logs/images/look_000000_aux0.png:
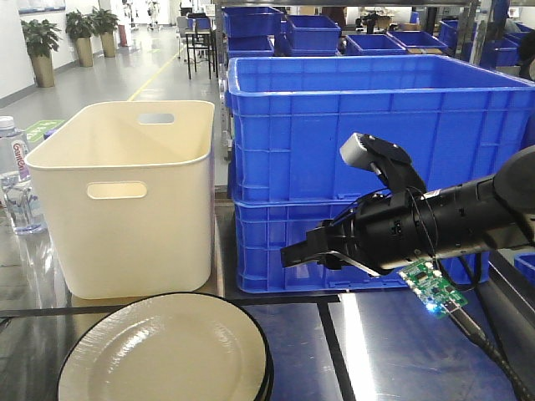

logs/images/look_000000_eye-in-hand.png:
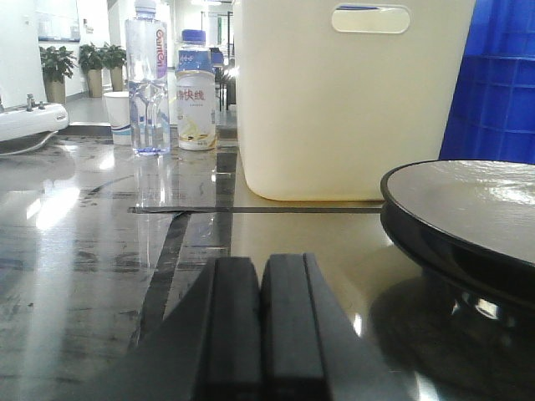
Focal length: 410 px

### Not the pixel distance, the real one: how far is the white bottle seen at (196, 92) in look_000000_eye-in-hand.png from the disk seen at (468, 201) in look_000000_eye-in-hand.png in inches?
17.6in

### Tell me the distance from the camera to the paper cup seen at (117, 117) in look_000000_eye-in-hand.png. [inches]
26.9in

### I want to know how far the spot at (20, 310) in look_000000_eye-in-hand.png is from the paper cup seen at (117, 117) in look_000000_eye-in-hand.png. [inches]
18.6in

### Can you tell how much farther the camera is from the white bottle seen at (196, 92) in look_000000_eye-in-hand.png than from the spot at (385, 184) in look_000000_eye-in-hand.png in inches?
13.1in

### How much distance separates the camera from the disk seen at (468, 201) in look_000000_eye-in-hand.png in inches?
12.4in

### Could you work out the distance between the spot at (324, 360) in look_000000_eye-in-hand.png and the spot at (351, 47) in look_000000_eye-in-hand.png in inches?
14.8in

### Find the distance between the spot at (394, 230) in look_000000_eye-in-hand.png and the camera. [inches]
10.8in

